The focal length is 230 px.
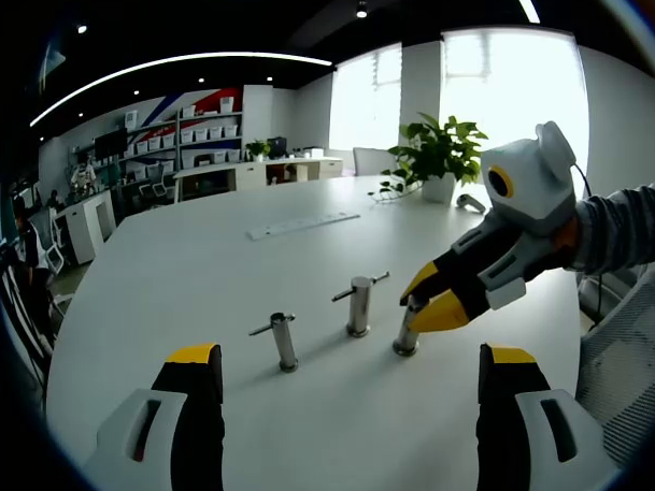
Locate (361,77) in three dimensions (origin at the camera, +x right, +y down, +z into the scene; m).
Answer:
(0.549, -2.994, 3.231)

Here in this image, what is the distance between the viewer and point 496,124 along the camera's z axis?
67.24 inches

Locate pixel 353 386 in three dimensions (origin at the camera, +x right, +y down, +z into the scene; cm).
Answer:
(2.1, 12.3, 17.1)

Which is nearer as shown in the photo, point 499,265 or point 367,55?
point 499,265

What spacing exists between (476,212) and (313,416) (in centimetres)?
86.6

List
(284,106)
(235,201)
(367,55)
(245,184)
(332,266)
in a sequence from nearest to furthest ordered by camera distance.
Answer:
(332,266)
(235,201)
(245,184)
(367,55)
(284,106)

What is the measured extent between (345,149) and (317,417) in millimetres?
4347

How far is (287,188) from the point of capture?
97.7 centimetres

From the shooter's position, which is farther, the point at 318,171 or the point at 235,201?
the point at 318,171

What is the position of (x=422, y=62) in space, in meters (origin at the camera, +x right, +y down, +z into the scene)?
(1.177, -2.416, 2.079)

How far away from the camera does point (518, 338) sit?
0.620 ft

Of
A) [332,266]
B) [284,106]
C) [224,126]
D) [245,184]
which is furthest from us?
[284,106]

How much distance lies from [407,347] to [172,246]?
19.38 inches

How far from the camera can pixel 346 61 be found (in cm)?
333.9

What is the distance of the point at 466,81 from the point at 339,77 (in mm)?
2760

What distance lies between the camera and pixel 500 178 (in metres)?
0.127

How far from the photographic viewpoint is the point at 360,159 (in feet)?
5.422

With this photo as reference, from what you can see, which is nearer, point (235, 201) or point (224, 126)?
point (235, 201)

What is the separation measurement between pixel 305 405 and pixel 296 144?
597.0 cm

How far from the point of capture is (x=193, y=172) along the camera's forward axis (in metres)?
2.572

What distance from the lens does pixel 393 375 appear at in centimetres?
17.9

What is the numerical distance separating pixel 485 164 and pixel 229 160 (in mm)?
5215

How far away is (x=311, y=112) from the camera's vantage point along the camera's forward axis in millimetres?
4648
